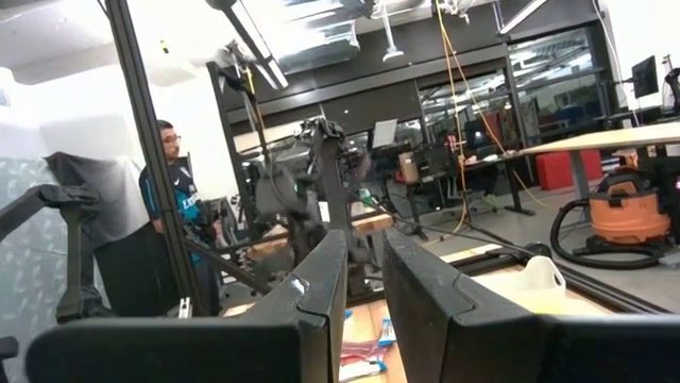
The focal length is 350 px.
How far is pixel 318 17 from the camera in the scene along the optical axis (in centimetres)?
385.0

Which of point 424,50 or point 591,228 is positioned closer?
point 591,228

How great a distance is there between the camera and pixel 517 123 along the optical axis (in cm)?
456.4

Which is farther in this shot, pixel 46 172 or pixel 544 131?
pixel 544 131

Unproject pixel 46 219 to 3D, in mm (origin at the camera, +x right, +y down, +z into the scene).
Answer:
(-2645, 272, 3128)

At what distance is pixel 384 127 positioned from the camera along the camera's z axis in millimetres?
4642

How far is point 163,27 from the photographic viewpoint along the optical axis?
3.174 metres

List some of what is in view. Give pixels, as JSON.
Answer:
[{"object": "table", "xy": [370, 225]}]

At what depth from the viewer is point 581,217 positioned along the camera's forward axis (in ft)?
10.700

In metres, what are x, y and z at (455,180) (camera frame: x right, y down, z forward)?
(1.456, -0.117, 4.271)

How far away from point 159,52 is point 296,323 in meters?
3.853

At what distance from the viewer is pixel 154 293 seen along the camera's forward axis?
3.179 m

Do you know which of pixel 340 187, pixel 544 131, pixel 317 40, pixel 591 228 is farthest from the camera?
pixel 544 131

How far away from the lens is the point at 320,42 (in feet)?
13.966

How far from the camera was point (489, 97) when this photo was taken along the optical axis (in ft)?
15.361

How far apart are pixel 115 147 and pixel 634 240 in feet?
14.611

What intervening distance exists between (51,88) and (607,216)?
497.9 centimetres

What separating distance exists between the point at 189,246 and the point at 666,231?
314.9cm
